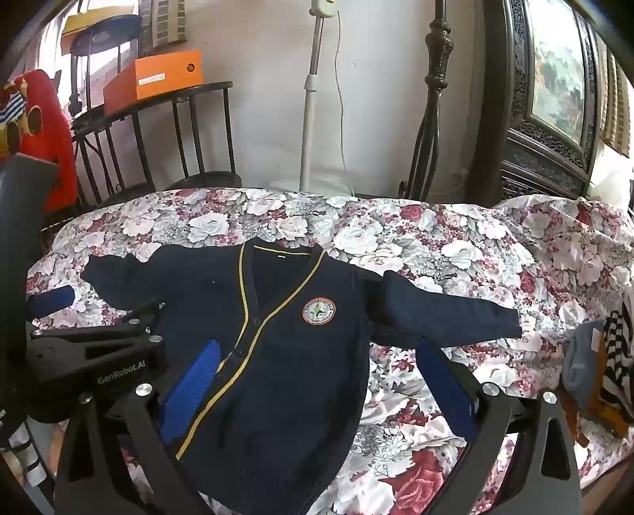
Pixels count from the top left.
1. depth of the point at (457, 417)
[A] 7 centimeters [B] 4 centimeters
A
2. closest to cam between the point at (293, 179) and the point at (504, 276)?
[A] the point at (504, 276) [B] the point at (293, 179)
A
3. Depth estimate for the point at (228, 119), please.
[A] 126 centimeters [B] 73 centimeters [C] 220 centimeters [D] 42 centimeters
B
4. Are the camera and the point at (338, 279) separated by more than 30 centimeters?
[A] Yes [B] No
A
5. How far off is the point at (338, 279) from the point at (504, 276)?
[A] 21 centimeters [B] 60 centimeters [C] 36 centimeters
C
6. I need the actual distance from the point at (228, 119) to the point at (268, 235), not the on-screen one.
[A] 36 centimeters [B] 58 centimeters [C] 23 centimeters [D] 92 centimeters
B
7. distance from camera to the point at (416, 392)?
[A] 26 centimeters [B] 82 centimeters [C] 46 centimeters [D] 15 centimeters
A
